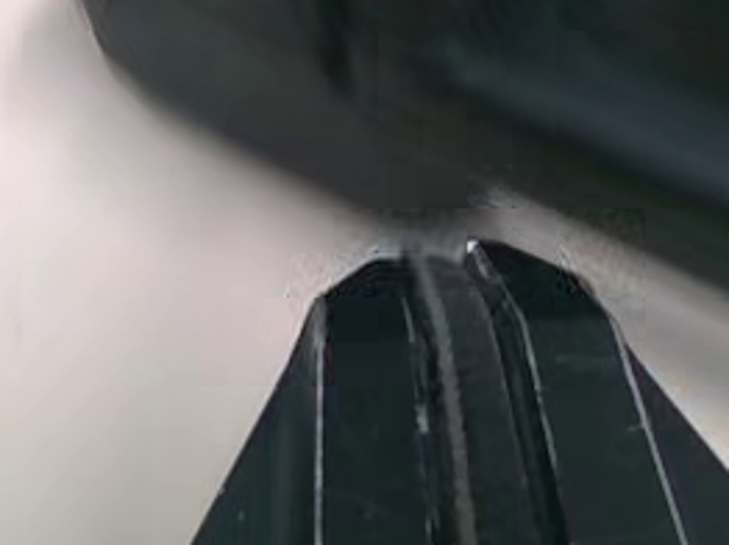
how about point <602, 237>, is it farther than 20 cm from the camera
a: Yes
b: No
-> b: No
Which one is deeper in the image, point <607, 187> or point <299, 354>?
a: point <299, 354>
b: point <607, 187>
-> b: point <607, 187>
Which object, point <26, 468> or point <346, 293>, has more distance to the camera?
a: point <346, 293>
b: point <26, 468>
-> b: point <26, 468>
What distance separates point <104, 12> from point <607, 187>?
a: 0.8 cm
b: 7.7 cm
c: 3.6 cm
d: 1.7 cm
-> b: 7.7 cm
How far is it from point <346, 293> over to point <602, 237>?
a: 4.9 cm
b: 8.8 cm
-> a: 4.9 cm
